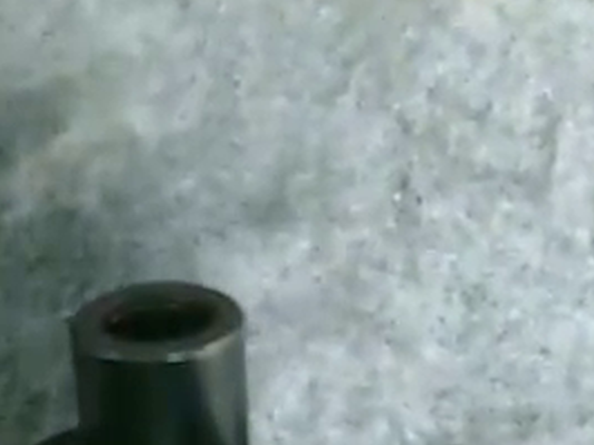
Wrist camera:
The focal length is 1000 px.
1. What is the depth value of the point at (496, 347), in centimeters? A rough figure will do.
15
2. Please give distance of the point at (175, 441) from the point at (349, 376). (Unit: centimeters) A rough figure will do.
5
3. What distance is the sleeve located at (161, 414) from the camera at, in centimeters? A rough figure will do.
10
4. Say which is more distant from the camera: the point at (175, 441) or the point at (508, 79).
point at (508, 79)
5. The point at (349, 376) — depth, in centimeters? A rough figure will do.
15
